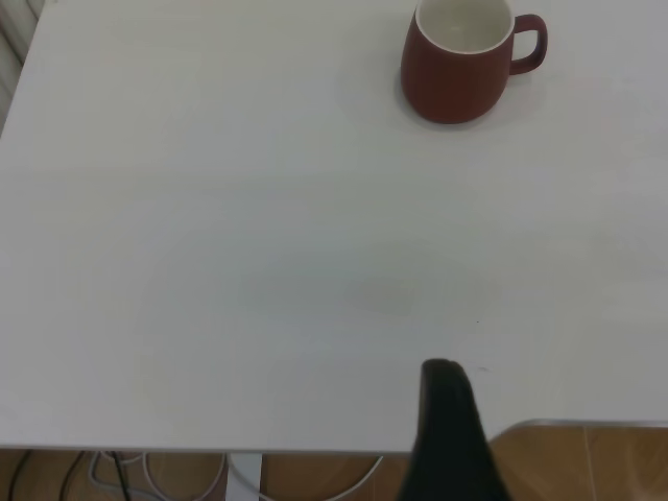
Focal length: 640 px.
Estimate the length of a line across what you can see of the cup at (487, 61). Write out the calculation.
Real size ~ 12.9 cm
Edges: (402, 61), (542, 61)
Size in the image = 542 - 402 = 140 px
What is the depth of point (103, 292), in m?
0.506
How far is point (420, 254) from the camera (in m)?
0.514
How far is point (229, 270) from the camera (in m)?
0.511
